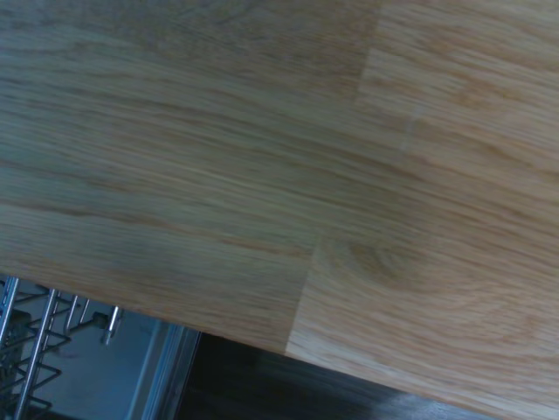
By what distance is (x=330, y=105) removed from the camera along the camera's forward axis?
210mm

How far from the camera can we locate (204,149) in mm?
209

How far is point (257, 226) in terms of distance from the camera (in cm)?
20.8

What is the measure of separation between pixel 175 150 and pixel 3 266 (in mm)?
82

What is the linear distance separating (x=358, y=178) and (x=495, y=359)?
8.8 centimetres

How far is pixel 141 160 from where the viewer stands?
0.688 ft

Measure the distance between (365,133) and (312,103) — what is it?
24mm

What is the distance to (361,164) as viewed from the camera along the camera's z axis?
209 millimetres

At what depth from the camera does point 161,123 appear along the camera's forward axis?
0.689ft

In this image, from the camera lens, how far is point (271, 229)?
0.21 m

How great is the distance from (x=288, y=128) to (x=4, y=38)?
12.0 cm

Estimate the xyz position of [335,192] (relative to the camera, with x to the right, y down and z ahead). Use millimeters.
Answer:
(20, -8, 208)

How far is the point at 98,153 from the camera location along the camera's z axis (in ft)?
0.69

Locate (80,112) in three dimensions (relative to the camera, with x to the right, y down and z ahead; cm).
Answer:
(-8.2, -4.0, 21.0)

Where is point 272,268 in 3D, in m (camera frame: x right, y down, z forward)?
(-0.006, 0.022, 0.208)

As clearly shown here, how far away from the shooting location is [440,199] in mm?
208

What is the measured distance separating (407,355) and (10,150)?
17.7 cm

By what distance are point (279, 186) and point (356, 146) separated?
35mm
